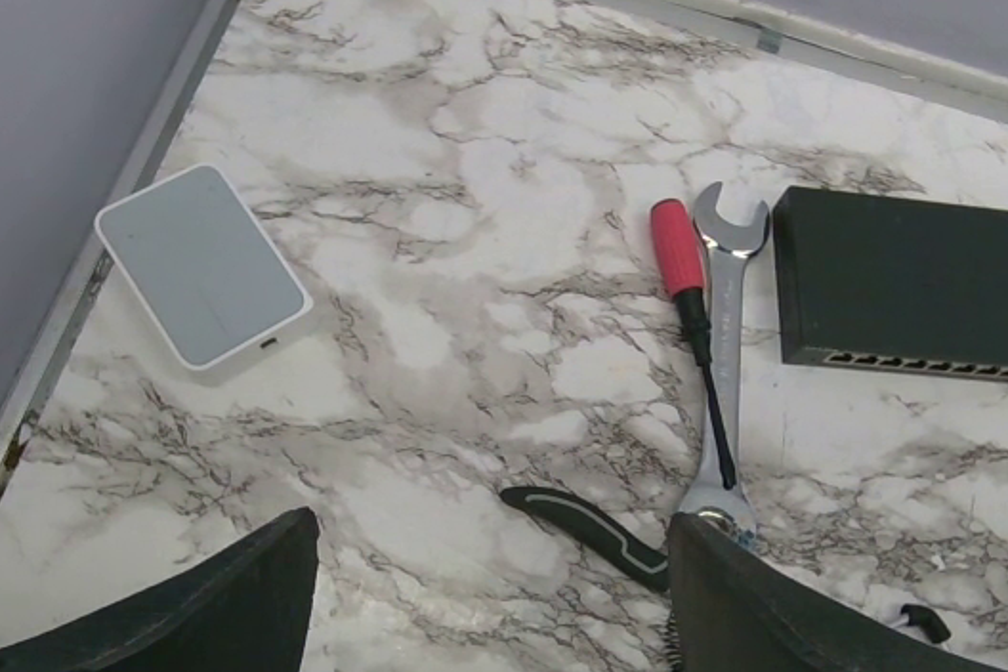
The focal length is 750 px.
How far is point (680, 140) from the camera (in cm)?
45.2
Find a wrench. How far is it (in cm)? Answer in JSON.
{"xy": [734, 245], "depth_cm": 42.6}
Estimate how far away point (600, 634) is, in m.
0.359
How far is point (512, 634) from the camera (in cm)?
35.5
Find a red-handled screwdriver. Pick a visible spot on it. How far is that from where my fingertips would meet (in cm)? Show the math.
Where the fingertips would meet: at (491, 530), depth ~ 14.9 cm
Red-handled screwdriver: at (678, 245), depth ~ 41.1 cm
Ahead = object depth - fingertip depth = 41.1 - 14.9 = 26.2 cm
Right of the fingertips ~ 9.1 cm
Down from the fingertips ~ -12.3 cm
Straight-line distance = sqrt(ahead**2 + right**2 + down**2) = sqrt(26.2**2 + 9.1**2 + (-12.3)**2) = 30.3 cm
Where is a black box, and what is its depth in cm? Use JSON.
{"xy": [890, 283], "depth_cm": 41.0}
